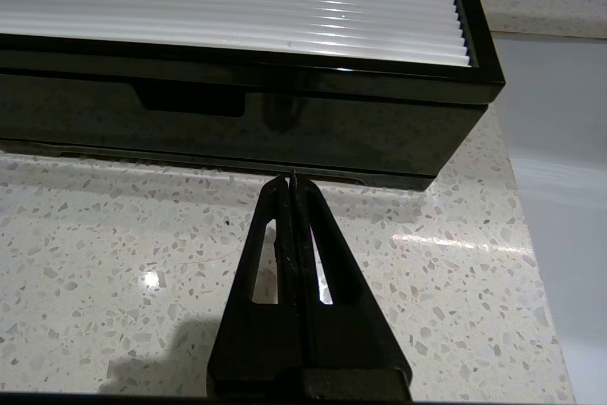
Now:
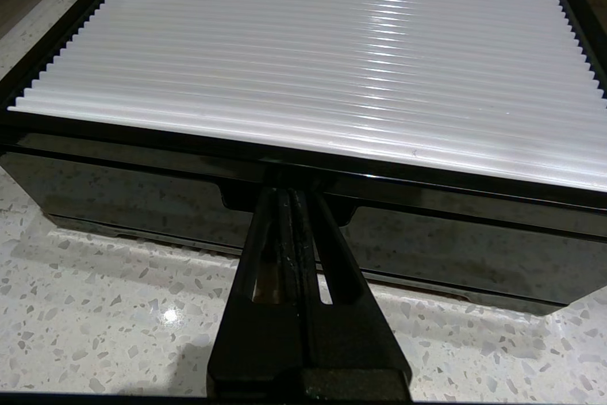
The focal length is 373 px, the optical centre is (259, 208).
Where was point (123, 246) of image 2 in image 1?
[67, 163]
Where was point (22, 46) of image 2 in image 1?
out of view
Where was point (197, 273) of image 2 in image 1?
[134, 180]
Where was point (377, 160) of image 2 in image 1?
[259, 51]
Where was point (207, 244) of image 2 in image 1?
[140, 152]
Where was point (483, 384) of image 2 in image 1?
[370, 244]
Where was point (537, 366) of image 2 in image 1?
[413, 227]
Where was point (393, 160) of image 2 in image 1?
[271, 50]
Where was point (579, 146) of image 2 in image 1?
[421, 34]
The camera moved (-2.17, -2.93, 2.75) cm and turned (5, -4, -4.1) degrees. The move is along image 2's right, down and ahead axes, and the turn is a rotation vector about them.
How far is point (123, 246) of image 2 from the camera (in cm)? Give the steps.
Match in image 1: (67, 163)
Lens distortion: small
Corrected for the turn = (67, 163) rotated by (-5, 4, 4.1) degrees = (103, 185)
Parallax in y = 185 - 246 = -61 px
Pixels from centre = 185 - 208 = -23 px
Depth = (focal length * move down - pixels from centre * move ahead) / parallax = (373 * (-2.93) - (-23) * 2.75) / (-61) = (-1092.89 - (-63.25)) / (-61) = -1029.64 / (-61) = 16.9 cm
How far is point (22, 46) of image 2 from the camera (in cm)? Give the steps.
Match in image 1: out of view, so can't triangulate
Estimated depth: about 18.6 cm
